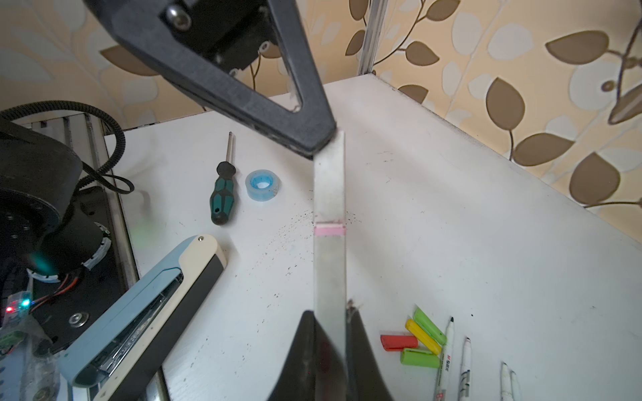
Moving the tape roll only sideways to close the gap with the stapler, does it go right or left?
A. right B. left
B. left
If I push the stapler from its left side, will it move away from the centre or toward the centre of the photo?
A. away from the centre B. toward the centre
B. toward the centre
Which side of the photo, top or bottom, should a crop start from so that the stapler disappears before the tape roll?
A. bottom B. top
A. bottom
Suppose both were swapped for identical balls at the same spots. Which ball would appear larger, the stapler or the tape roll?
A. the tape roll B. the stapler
B. the stapler
